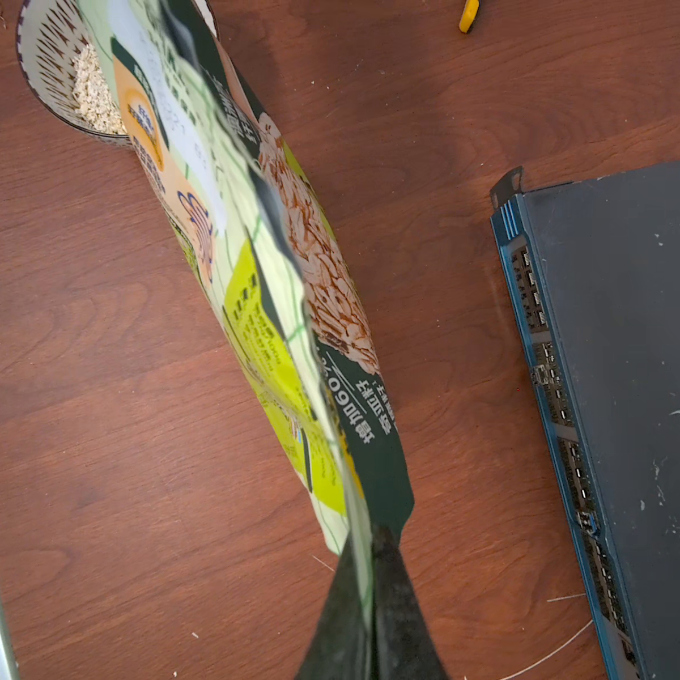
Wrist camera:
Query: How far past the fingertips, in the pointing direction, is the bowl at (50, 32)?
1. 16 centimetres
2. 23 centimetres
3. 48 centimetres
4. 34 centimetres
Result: 2
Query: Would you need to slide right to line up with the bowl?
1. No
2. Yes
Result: 1
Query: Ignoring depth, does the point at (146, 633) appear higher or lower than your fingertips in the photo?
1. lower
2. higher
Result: 1
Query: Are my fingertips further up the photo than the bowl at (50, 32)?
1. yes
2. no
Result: 2
